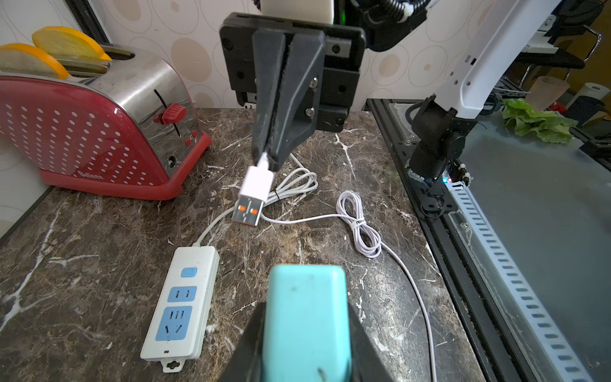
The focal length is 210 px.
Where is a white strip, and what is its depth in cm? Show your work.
Position in the image: (179, 304)
Edges: (158, 300), (208, 315)
Span in the image = sqrt((208 - 158)**2 + (315 - 300)**2) = 52 px
Physical span ~ 6.5 cm
Depth = focal length * physical span / span in the image = 210 * 6.5 / 52 = 26.2 cm
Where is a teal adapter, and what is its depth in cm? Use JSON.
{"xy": [306, 314], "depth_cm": 6.5}
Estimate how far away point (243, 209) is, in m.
0.102
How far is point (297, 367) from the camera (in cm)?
6.0
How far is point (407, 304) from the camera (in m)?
0.310
